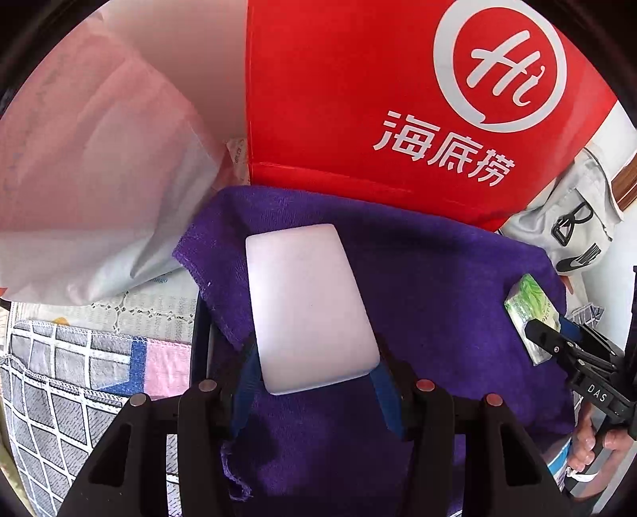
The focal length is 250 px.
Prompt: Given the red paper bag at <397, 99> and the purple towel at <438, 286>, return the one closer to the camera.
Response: the red paper bag

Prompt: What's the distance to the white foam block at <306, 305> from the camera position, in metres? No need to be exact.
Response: 0.11m

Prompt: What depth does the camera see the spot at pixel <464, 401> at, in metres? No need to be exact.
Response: 0.07m

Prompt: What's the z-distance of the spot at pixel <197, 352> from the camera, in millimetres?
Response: 105mm

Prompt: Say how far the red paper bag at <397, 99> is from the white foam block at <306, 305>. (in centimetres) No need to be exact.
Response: 10cm

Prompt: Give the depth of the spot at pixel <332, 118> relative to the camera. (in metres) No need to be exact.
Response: 0.10m

